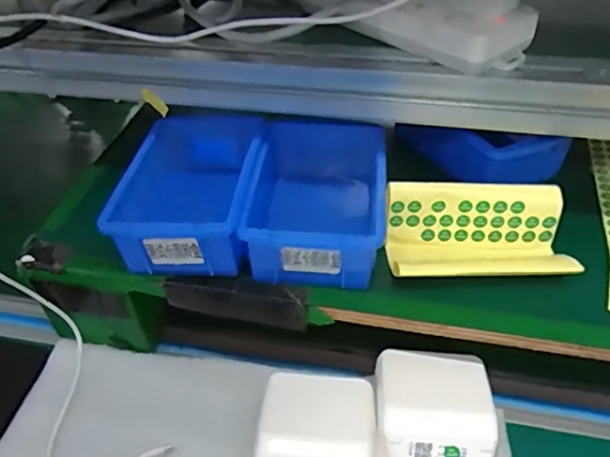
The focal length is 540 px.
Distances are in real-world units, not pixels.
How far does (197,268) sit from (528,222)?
242mm

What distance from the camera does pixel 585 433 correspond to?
417 millimetres

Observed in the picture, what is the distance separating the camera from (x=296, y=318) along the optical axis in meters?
0.390

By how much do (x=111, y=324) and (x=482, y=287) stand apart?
29.4cm

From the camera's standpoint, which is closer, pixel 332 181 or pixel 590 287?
pixel 590 287

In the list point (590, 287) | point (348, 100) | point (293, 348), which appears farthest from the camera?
point (293, 348)

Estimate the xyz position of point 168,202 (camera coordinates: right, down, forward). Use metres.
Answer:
(-0.115, -0.022, 0.444)

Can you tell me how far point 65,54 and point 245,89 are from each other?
0.484 ft

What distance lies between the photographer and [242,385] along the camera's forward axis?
0.422 meters

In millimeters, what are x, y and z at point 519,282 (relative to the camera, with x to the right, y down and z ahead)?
(151, 38, 385)

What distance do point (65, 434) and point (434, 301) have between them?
0.302 m

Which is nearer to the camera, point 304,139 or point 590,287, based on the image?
point 590,287

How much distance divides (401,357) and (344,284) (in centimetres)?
7.2

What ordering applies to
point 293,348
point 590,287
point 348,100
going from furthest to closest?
point 293,348 → point 348,100 → point 590,287

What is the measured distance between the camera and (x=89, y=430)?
0.415 metres

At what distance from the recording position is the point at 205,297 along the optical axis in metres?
0.391

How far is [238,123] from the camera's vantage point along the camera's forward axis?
0.465 meters

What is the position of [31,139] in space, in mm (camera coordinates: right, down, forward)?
(-422, -138, 808)

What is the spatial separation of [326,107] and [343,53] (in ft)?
0.160

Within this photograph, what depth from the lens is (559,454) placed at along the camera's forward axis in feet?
1.338

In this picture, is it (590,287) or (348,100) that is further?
(348,100)

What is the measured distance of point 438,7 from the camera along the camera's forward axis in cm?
40.3

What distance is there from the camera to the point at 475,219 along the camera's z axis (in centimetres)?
39.8
